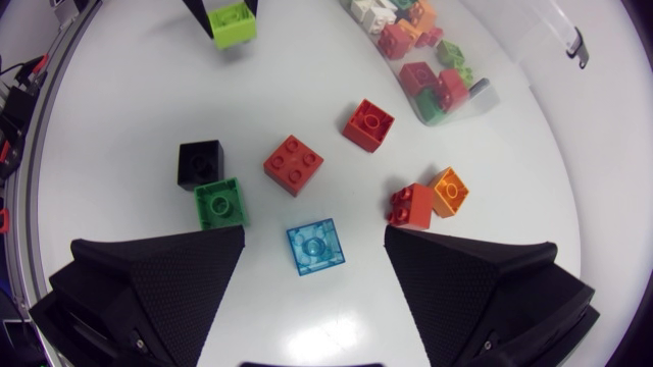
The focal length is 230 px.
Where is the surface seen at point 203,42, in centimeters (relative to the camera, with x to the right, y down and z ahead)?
(-13.1, -15.0, 21.4)

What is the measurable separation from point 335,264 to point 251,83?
174 millimetres

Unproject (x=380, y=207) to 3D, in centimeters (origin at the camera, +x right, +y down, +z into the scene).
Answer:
(5.1, 2.9, 18.4)

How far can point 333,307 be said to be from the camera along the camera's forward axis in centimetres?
15.3

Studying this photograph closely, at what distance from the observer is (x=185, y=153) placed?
0.152 m

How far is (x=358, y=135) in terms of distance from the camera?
185mm

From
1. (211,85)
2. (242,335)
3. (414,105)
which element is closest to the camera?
(242,335)

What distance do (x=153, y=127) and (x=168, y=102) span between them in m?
0.030

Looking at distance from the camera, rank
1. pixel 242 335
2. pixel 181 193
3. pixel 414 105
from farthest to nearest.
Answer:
1. pixel 414 105
2. pixel 181 193
3. pixel 242 335

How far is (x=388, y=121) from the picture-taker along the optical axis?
19.0 centimetres

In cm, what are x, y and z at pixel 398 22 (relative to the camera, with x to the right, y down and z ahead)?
(8.2, -15.0, 18.9)

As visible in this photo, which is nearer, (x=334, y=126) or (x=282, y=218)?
(x=282, y=218)

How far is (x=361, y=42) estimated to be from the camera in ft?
0.811

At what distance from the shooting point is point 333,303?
0.506ft

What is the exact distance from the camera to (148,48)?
20.3cm

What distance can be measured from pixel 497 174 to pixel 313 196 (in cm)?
22.6

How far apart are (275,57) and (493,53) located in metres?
0.200

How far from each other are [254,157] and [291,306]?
0.390 feet

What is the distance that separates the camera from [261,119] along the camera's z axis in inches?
7.58

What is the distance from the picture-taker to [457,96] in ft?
0.531

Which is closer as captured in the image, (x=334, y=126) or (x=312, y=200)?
(x=312, y=200)

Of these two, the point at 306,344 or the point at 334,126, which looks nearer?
the point at 306,344

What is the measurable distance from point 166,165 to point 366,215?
0.172 metres
